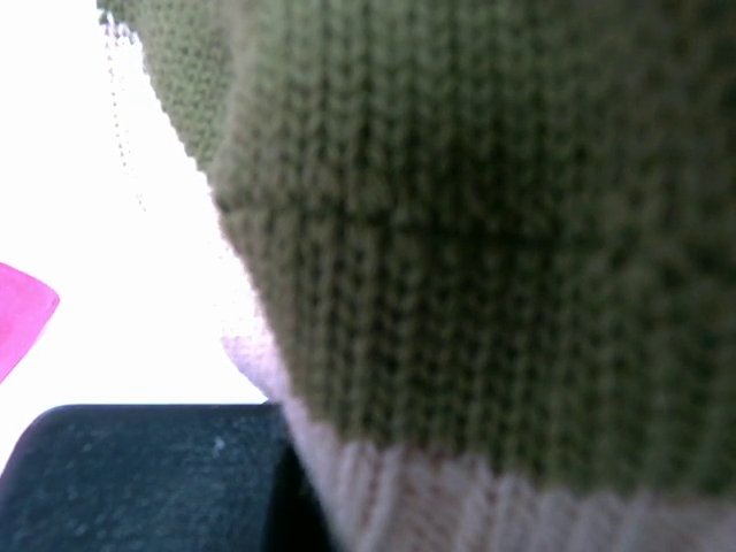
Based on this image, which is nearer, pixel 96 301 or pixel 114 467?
pixel 114 467

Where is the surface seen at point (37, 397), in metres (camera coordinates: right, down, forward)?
(-0.281, 0.100, 0.377)

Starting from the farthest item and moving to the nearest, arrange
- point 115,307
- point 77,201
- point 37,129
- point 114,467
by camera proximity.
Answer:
point 77,201 → point 37,129 → point 115,307 → point 114,467

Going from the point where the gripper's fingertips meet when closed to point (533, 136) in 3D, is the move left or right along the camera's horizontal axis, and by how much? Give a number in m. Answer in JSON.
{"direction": "right", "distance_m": 0.016}

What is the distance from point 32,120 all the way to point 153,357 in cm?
32.5

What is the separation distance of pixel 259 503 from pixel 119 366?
0.404m

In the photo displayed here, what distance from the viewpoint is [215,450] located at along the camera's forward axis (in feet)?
0.107

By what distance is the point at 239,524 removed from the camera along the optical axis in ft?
0.100

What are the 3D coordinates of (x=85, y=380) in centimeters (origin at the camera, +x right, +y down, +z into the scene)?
(-23.9, 8.6, 37.7)

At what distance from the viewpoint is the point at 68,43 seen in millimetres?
458

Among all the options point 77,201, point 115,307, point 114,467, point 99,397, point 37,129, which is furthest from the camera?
point 77,201

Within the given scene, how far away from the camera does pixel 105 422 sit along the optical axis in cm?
3.4

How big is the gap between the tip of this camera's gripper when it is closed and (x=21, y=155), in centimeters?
55.4

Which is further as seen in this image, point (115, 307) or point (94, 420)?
point (115, 307)

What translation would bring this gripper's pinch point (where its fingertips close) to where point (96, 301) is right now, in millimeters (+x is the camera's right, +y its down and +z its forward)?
(-268, 5, 295)

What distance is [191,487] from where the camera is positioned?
0.031 m

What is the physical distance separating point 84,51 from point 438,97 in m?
0.569

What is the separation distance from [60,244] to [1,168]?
0.333 feet

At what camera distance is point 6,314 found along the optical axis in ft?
1.312

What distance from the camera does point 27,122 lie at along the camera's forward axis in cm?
48.9

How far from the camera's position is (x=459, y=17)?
3.5 centimetres

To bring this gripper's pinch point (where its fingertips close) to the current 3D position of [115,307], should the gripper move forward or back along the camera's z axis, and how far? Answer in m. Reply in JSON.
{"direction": "forward", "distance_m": 0.282}

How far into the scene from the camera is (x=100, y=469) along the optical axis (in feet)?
0.104

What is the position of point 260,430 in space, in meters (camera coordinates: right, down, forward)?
(-0.008, 0.012, 0.035)

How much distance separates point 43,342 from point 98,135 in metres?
0.245

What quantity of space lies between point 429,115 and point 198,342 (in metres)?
0.377

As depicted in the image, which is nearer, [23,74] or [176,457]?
[176,457]
